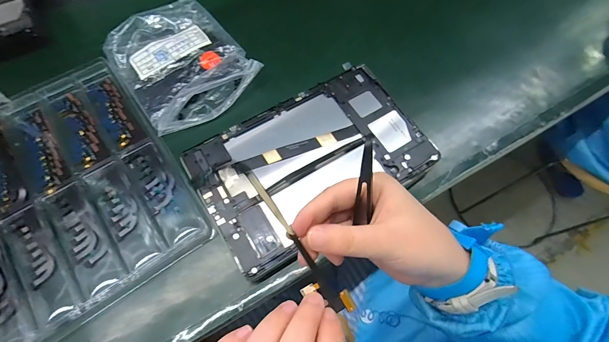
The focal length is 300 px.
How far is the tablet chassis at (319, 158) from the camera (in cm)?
32.4
